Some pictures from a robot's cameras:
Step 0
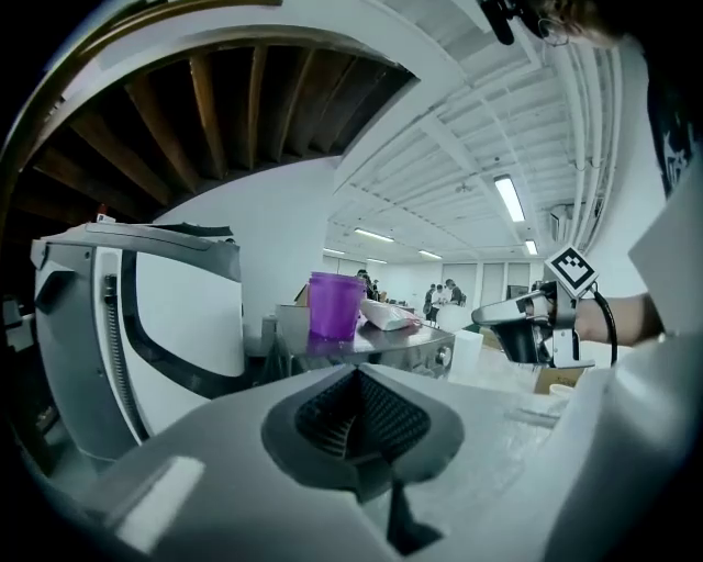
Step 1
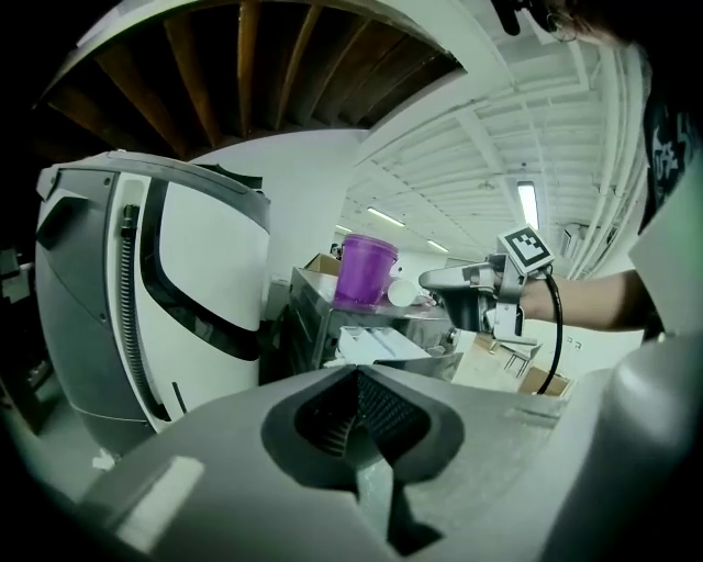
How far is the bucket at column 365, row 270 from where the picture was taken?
42.8 cm.

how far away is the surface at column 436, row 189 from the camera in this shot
It's about 242.7 cm away.

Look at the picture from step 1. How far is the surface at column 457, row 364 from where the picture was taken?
It's roughly 25.3 cm from the lens.

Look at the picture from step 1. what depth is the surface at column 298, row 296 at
It's about 55.1 cm away.

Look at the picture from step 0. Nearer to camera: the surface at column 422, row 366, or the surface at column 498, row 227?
That would be the surface at column 422, row 366.

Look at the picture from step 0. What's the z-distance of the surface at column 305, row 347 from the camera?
The surface at column 305, row 347 sits about 33.1 cm away.

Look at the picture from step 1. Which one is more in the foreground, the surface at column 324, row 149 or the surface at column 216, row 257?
Closer: the surface at column 216, row 257

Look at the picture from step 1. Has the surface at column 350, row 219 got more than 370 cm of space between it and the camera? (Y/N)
Y

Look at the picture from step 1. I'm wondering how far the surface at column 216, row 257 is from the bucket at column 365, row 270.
Around 35.0 cm.

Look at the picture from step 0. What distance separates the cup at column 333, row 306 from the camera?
Its depth is about 41.9 cm.

